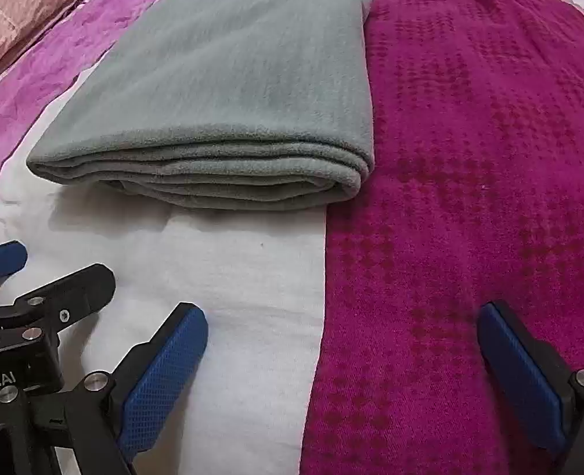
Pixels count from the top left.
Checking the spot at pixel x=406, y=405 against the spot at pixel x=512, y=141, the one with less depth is the spot at pixel x=406, y=405.
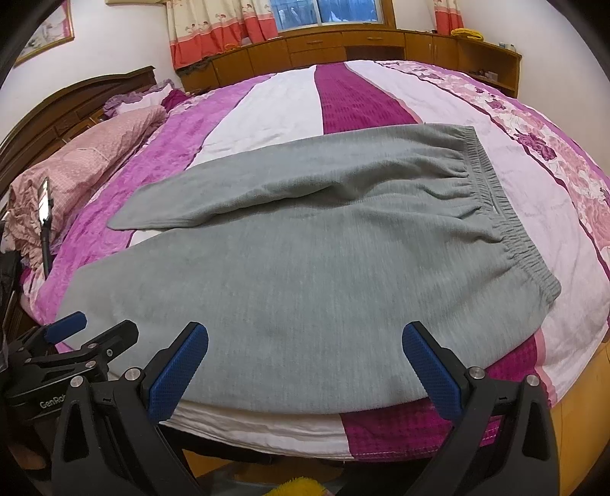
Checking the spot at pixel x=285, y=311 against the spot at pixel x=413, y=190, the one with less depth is the spot at pixel x=285, y=311.
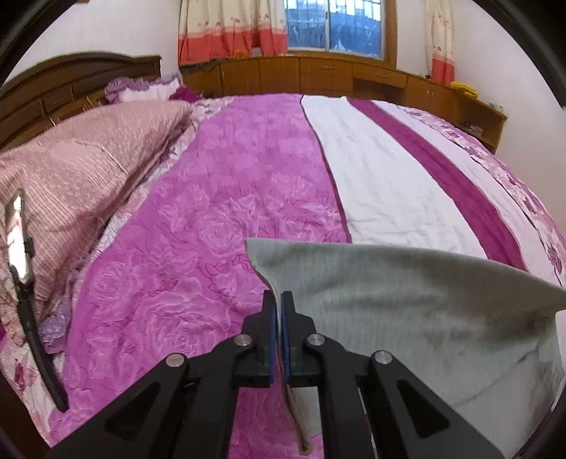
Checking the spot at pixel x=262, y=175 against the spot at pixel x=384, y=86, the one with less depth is the spot at pixel x=262, y=175.
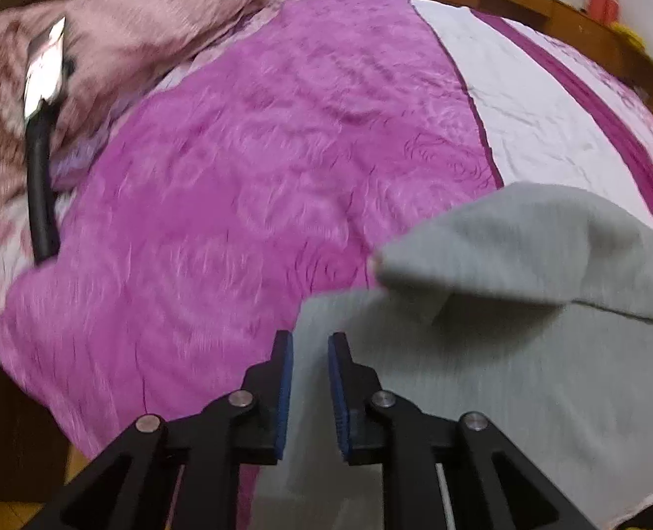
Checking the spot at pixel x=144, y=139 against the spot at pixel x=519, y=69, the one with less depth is the spot at pixel x=144, y=139.
